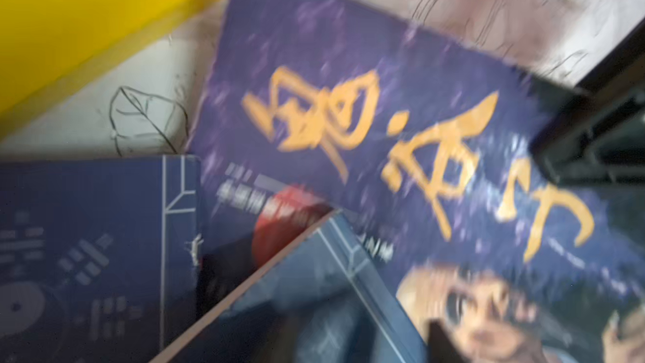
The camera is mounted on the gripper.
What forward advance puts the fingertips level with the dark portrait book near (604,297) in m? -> About 0.024 m.
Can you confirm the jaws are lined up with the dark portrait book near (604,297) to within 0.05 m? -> No.
